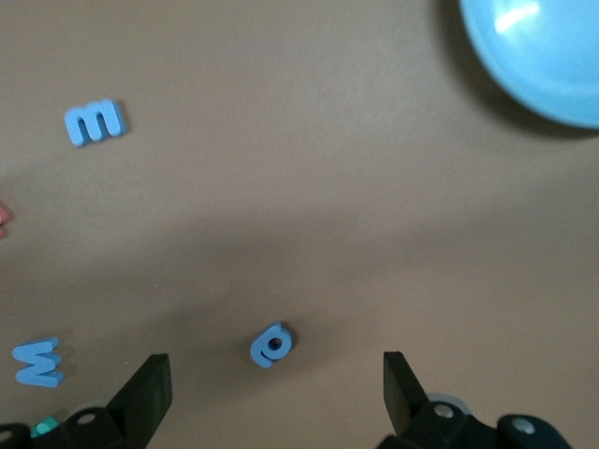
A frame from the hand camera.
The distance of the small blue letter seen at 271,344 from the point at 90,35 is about 25 cm.
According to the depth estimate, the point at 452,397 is 28 cm from the camera.
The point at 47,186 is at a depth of 26 cm.
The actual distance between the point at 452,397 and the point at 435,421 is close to 21 cm.
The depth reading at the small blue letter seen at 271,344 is 27 cm.
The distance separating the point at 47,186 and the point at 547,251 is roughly 37 cm.
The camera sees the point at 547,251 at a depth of 26 cm.
